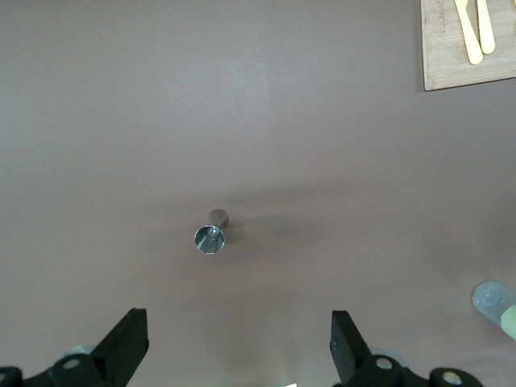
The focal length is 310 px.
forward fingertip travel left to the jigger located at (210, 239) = 34 cm
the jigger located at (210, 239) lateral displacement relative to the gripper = Left: 7 cm
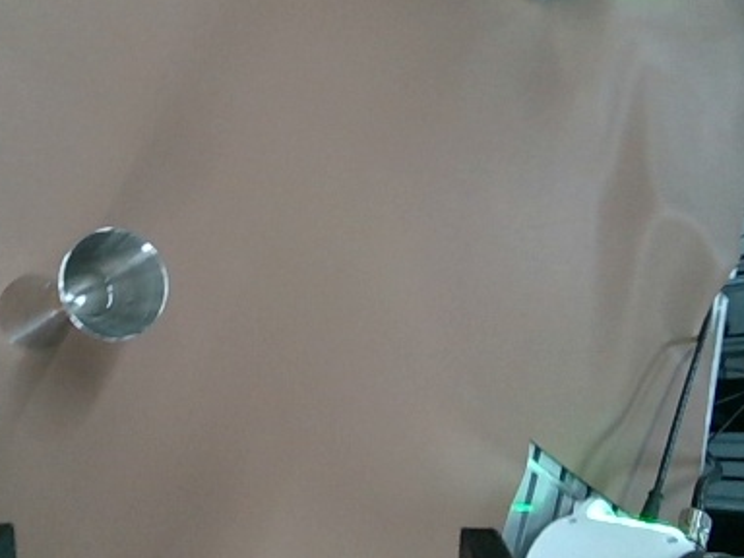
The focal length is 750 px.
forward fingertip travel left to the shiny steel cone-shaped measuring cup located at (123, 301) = 18 cm
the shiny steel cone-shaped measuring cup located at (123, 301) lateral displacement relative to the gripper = Left: 6 cm
